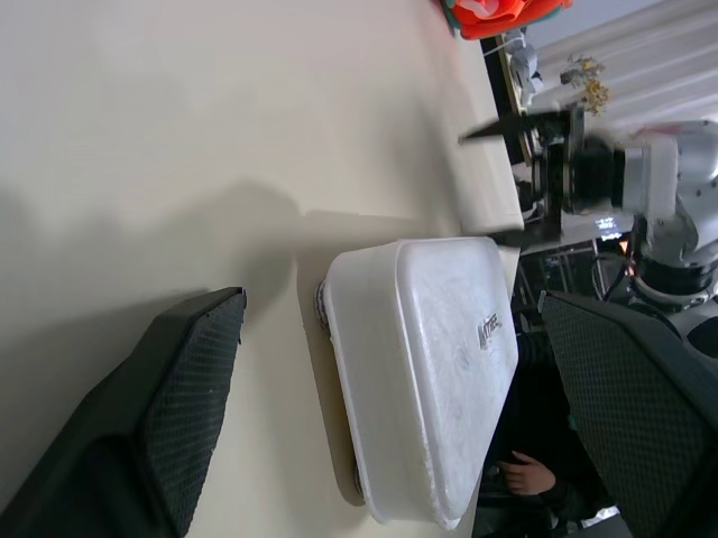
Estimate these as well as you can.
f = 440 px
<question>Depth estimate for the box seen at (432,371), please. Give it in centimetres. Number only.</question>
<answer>12.3</answer>
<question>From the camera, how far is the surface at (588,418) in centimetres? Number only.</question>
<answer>8.1</answer>
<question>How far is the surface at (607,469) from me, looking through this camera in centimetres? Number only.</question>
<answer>7.4</answer>
